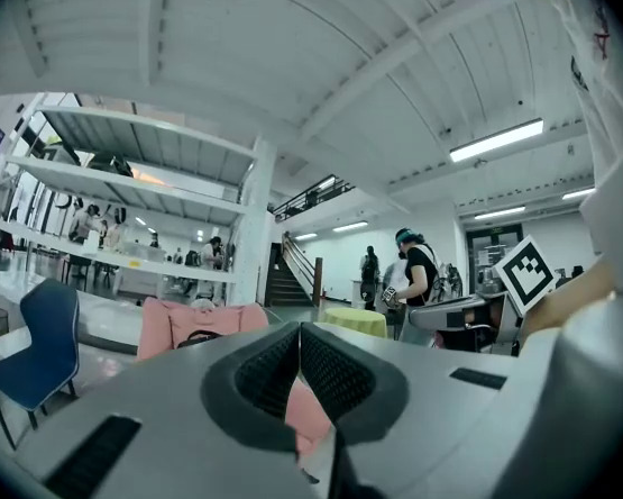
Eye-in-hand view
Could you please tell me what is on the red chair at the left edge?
The chair at the left edge is actually blue, and its seat looks empty.
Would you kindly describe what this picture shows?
A wide-angle view over a gripper shows a large indoor space with white metal shelving, a staircase and several people standing around.
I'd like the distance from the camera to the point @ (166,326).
Measured from the camera, the point @ (166,326) is 0.58 metres away.
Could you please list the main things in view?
Gripper, chair, shelves, pink item, staircase, people, black-and-white marker, ceiling lights, yellow-green covered table
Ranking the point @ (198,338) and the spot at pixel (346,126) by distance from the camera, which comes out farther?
Of the point @ (198,338) and the spot at pixel (346,126), the more remote from the camera is the spot at pixel (346,126).
